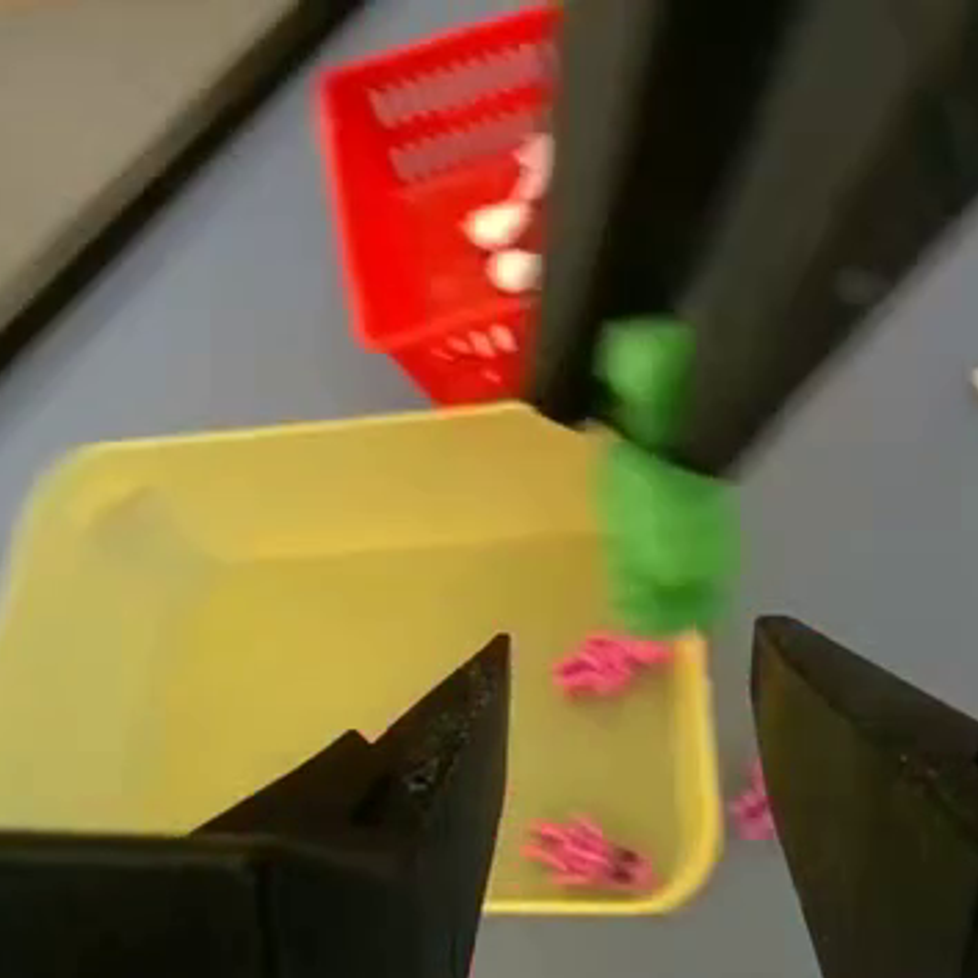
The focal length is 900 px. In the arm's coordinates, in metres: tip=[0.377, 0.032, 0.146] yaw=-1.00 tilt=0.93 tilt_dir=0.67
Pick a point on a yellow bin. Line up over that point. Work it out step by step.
Yellow bin: pixel (263, 578)
Where the gripper would land: (642, 889)
Gap right in the picture ≈ -0.122 m
Gap up in the picture ≈ 0.101 m
Picture right, in the arm's axes = (cos(yaw), sin(yaw)) = (cos(-1.00), sin(-1.00)) = (0.540, -0.841)
Picture up, in the arm's axes = (-sin(yaw), cos(yaw)) = (0.841, 0.540)
Move = gap right * picture right + gap up * picture up = -0.122 * (0.540, -0.841) + 0.101 * (0.841, 0.540) = (0.019, 0.157) m
Target = tip + move = (0.377, 0.032) + (0.019, 0.157) = (0.396, 0.189) m
Length of the move = sqrt(0.019^2 + 0.157^2) = 0.158 m
Lined up to begin with (within 0.02 m)? 0.158 >= 0.02, so no
